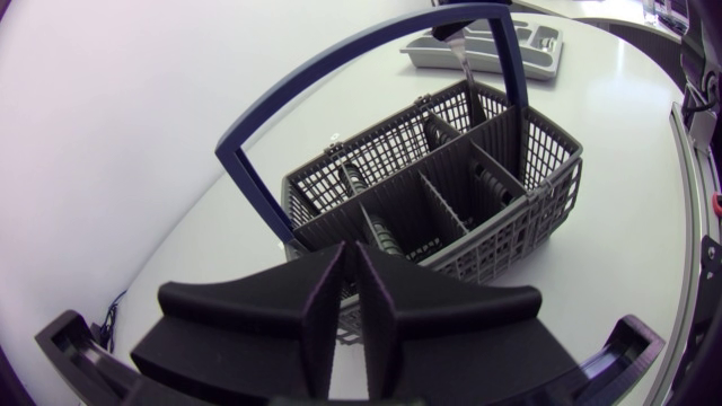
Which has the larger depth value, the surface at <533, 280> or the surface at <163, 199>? surface at <163, 199>
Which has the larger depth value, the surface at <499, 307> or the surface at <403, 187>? surface at <403, 187>
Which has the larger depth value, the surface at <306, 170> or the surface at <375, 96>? surface at <375, 96>
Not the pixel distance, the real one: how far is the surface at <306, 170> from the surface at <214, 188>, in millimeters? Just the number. 459
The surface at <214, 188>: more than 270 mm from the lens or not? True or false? true
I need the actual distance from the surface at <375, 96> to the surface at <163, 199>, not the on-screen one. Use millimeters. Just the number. 592
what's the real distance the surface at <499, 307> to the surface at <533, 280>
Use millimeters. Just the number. 214
